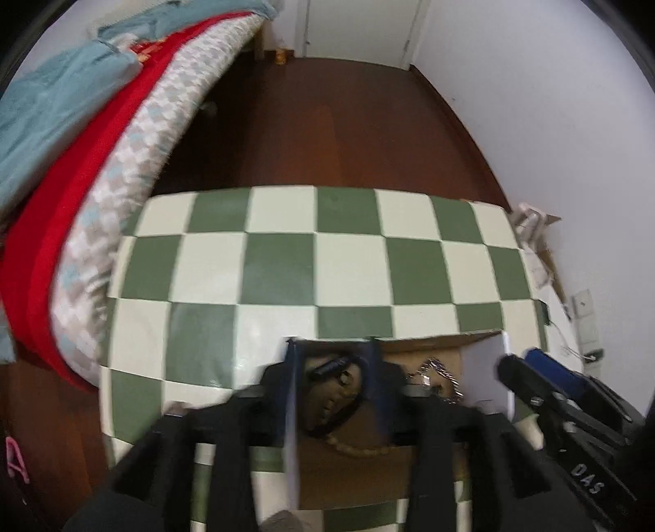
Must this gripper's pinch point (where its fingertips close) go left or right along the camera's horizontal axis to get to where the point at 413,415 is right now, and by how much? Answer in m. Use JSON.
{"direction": "right", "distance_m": 0.029}

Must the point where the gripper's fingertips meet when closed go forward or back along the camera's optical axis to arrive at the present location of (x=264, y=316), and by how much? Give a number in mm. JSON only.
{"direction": "forward", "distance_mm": 97}

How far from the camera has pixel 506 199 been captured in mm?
890

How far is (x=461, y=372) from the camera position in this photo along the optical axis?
0.736 feet

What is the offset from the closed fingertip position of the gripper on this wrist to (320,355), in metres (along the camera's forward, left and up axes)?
(0.074, 0.007, -0.030)

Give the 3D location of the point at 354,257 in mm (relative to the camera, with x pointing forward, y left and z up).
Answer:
(261, -26, 21)

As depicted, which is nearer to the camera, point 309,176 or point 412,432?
point 412,432

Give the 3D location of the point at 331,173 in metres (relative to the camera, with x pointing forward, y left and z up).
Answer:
(0.895, -0.008, 0.395)

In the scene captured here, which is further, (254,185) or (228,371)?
(254,185)

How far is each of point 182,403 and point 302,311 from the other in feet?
0.492

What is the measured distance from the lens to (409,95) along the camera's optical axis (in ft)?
4.237

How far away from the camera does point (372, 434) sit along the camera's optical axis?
19.5cm

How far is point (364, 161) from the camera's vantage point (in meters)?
0.945

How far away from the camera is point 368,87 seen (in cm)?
124.9

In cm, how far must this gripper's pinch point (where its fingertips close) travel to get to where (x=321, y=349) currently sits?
5.3

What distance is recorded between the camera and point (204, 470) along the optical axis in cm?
16.1

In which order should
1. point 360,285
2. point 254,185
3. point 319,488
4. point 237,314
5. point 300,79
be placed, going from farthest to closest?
point 300,79 > point 254,185 > point 360,285 > point 237,314 > point 319,488

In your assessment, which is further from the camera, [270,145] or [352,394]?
[270,145]

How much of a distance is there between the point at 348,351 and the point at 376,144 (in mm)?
1061

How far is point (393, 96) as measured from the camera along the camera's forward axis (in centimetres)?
124.0

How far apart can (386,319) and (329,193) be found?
0.160 m

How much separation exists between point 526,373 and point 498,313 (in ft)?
0.596

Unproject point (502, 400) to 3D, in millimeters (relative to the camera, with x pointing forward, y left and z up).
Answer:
(158, -147, -105)

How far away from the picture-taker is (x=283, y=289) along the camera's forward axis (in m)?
0.239

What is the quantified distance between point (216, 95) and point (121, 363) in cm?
152.6

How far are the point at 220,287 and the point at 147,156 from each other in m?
0.308

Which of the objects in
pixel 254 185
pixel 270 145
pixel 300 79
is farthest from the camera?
pixel 300 79
